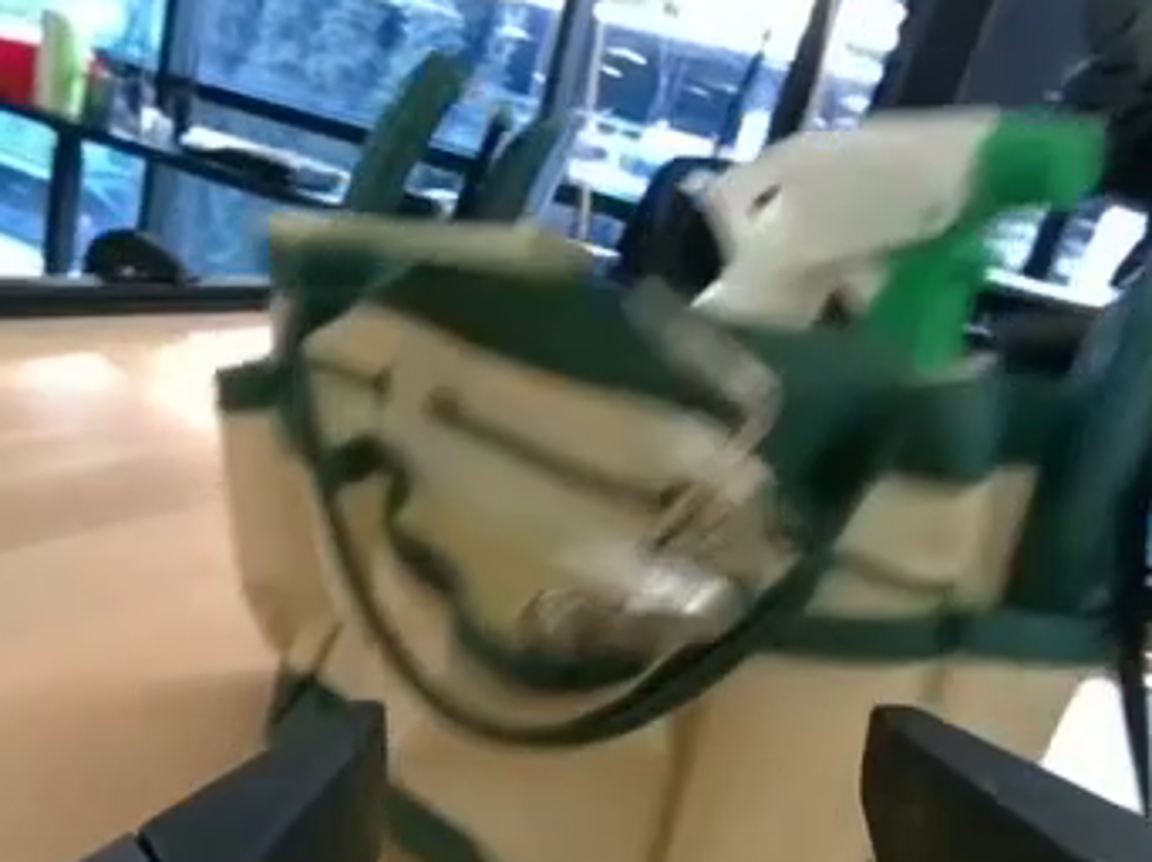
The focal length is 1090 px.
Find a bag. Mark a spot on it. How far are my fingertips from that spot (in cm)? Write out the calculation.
Where the fingertips would meet: at (623, 750), depth ≈ 11.0 cm
Bag: at (493, 415), depth ≈ 21.8 cm
Forward = object depth − fingertip depth = 21.8 − 11.0 = 10.8 cm
Right of the fingertips ≈ -1.6 cm
Down from the fingertips ≈ -4.8 cm
Straight-line distance = √(forward² + right² + down²) = √(10.8² + (-1.6)² + (-4.8)²) = 11.9 cm
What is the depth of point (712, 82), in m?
3.38
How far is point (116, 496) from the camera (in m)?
0.43
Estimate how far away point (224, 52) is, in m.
4.03
